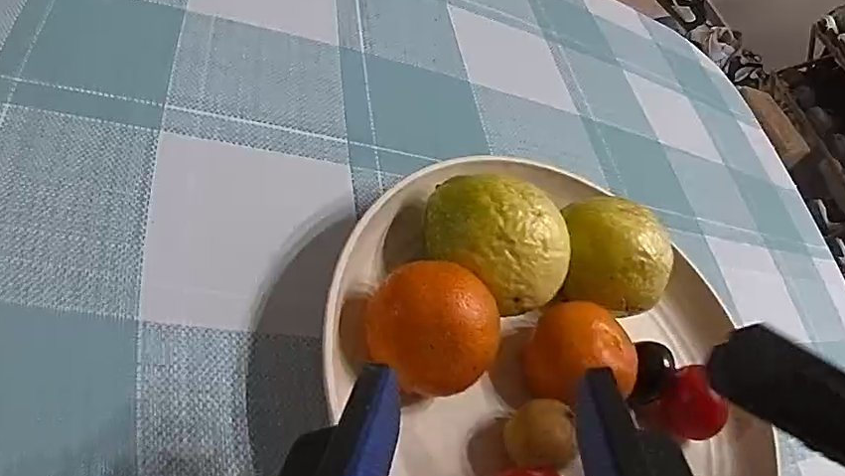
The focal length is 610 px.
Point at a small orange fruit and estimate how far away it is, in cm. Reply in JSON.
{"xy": [432, 320], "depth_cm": 16.9}
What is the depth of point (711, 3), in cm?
243.3
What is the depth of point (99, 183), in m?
0.174
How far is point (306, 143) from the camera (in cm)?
23.4
